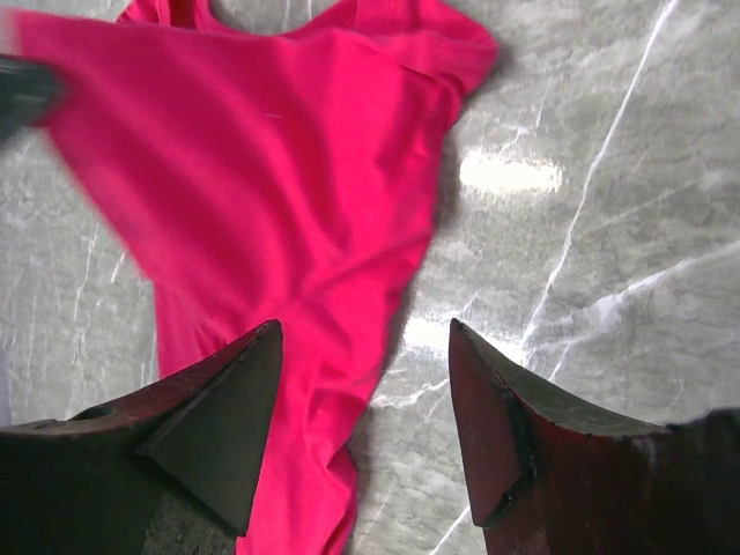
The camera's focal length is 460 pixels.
Query: how much do we shift the wrist sideways to center the fingers on the red cloth located at (x=260, y=168)
(Unit: millimetres) A rough figure will do. Answer in JSON. Positive means right.
Result: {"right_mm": -57}
Query: How much further along its pointing direction must the tool tip go to reach the level of the red cloth located at (x=260, y=168)? (Unit: millimetres) A rough figure will do. Answer in JSON.
Result: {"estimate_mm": 113}
